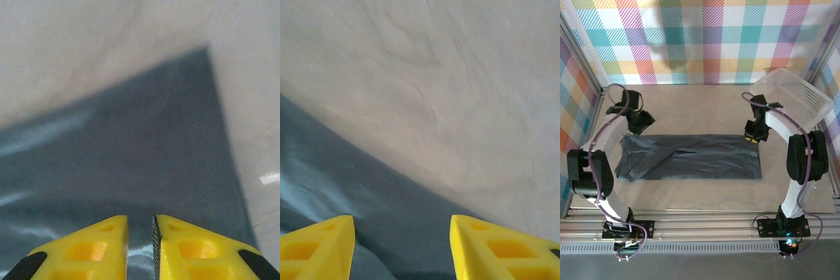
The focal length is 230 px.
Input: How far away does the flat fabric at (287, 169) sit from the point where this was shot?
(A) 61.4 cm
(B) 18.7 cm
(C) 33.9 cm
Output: (B)
